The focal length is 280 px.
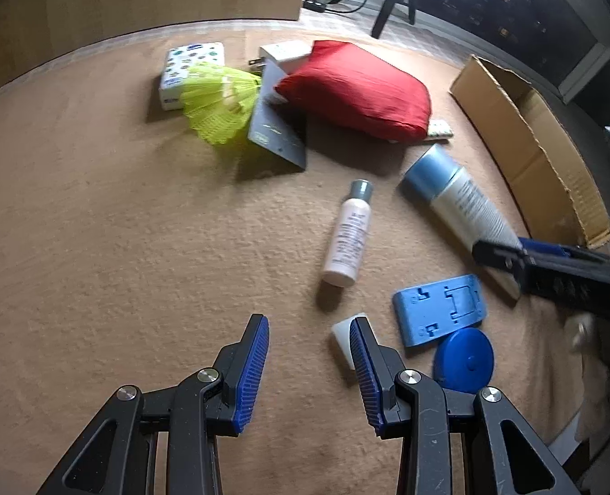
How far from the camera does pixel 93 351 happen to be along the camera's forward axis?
121 millimetres

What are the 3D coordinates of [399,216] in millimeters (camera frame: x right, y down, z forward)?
(68, -23, 193)

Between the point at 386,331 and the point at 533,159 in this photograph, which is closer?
the point at 386,331

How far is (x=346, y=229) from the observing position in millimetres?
160

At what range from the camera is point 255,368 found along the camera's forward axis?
92 mm

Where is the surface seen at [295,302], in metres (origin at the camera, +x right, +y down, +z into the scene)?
(-0.005, 0.032, 0.157)

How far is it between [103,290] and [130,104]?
0.166m

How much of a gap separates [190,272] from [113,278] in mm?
52

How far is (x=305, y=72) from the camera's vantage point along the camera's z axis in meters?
0.173

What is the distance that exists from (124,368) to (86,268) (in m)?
0.068

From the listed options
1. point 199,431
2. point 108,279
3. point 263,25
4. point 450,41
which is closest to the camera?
point 199,431

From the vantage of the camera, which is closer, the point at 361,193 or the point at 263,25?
the point at 361,193

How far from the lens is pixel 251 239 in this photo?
0.166 m

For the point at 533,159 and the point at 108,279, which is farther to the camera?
the point at 533,159

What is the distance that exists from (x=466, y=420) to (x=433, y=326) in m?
0.106

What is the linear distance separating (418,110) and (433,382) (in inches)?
7.89

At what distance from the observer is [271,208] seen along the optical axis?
0.176 m

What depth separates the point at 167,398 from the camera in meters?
0.068

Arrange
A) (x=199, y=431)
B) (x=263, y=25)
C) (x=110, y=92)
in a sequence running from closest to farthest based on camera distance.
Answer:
(x=199, y=431) < (x=110, y=92) < (x=263, y=25)

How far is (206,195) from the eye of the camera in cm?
17.1

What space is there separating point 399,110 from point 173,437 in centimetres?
22.7

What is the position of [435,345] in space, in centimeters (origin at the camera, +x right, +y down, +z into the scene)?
(8.6, 6.5, 16.2)

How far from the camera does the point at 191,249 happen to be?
156 mm
